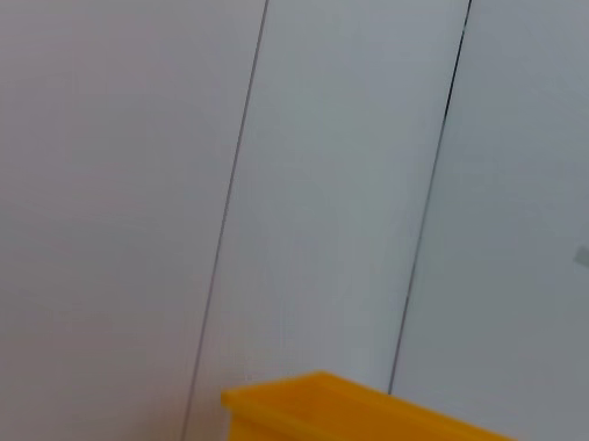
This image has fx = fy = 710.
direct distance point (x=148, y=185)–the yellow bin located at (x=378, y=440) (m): 0.274
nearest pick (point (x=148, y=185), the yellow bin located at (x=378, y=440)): point (x=148, y=185)
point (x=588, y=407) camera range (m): 0.803
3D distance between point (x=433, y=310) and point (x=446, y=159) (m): 0.191
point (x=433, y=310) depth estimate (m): 0.895
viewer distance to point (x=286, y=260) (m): 0.643
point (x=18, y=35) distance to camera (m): 0.376
